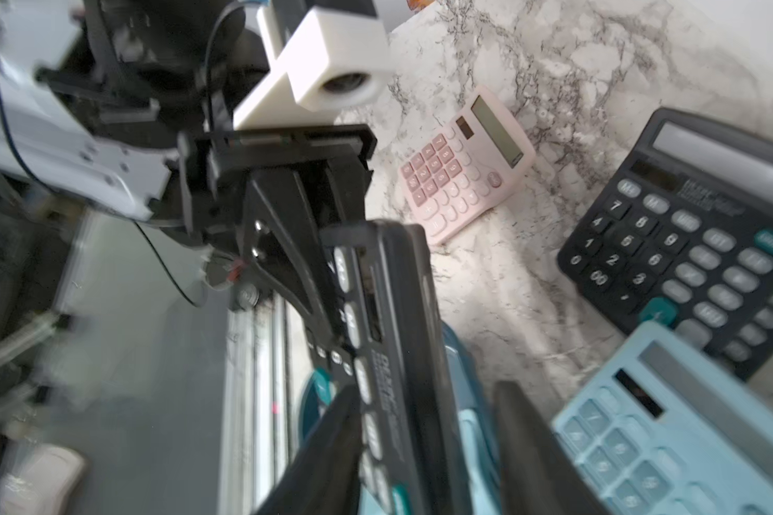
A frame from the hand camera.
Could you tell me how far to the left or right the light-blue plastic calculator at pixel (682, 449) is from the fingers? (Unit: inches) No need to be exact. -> right 7 in
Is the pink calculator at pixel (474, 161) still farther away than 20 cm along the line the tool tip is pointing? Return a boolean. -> true
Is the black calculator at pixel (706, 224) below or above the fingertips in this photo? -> above
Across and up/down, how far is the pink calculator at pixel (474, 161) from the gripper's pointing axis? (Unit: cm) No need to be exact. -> right 6 cm, down 4 cm
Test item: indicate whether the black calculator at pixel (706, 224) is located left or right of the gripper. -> right
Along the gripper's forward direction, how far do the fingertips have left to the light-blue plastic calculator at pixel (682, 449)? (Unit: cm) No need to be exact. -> roughly 7 cm
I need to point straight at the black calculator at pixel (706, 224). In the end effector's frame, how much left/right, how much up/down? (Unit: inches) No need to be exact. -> right 8 in, down 1 in
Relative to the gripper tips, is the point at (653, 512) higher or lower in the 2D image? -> lower
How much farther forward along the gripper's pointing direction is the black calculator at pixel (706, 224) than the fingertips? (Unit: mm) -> roughly 150 mm
